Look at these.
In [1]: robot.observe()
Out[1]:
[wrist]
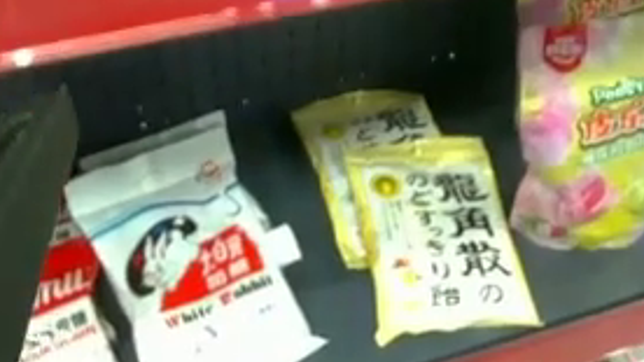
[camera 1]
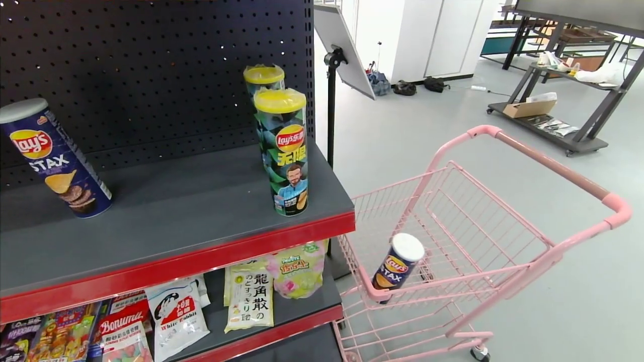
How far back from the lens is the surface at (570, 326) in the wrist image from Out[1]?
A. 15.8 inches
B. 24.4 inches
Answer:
B
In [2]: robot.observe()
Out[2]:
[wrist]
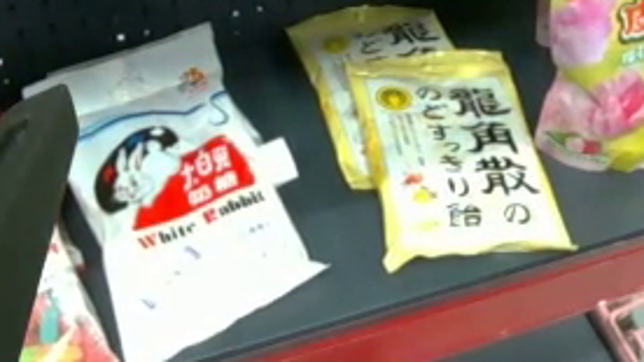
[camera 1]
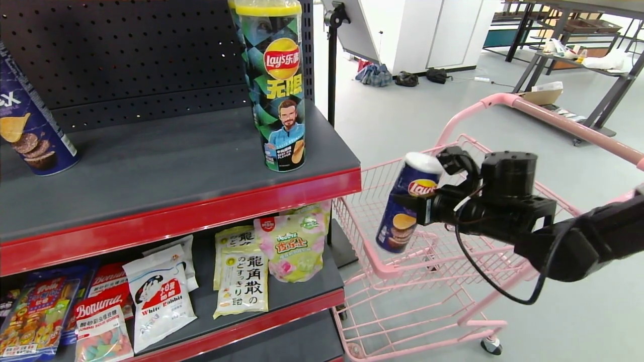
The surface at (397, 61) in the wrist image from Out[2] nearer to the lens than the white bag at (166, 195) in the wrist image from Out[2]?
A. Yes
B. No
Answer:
B
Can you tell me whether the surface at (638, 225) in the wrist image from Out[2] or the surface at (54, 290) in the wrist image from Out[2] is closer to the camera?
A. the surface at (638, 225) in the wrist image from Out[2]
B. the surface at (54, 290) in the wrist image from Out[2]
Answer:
B
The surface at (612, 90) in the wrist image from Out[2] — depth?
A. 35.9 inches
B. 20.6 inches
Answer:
B
